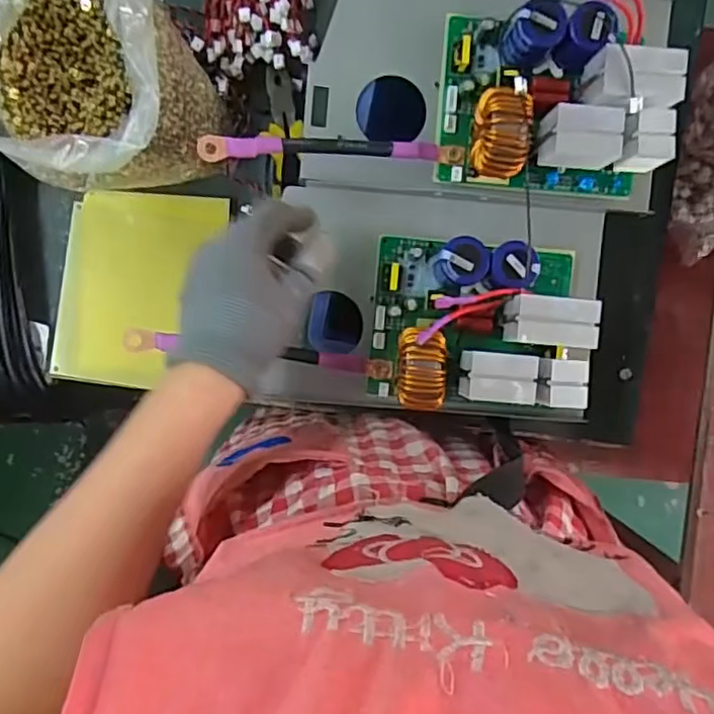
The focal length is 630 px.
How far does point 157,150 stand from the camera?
0.47 metres

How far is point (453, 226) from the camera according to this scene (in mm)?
484

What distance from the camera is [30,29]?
45.3 centimetres

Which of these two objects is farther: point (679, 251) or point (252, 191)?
point (679, 251)

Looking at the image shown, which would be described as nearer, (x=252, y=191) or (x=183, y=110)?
(x=183, y=110)

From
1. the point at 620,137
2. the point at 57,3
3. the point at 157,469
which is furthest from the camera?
the point at 57,3

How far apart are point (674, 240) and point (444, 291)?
25.68 inches

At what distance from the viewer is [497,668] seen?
0.618 ft

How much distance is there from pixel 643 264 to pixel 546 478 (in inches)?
10.47

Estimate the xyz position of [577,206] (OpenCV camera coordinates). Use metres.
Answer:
(0.173, -0.118, 0.493)

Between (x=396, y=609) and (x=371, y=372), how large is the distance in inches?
11.17

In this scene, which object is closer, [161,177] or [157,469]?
[157,469]

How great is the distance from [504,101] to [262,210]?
0.595 feet

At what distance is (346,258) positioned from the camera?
1.618 feet

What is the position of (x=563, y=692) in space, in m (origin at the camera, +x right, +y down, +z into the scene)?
(0.061, 0.098, 0.184)

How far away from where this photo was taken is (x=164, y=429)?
13.49 inches

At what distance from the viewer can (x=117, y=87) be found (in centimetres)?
46.8

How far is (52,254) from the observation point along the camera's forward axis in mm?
553

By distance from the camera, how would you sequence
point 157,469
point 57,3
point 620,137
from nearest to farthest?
1. point 157,469
2. point 620,137
3. point 57,3

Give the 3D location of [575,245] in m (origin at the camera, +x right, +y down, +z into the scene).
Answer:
(0.175, -0.090, 0.503)

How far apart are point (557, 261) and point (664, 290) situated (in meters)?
0.61

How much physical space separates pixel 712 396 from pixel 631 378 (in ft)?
0.23

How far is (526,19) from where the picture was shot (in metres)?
0.43
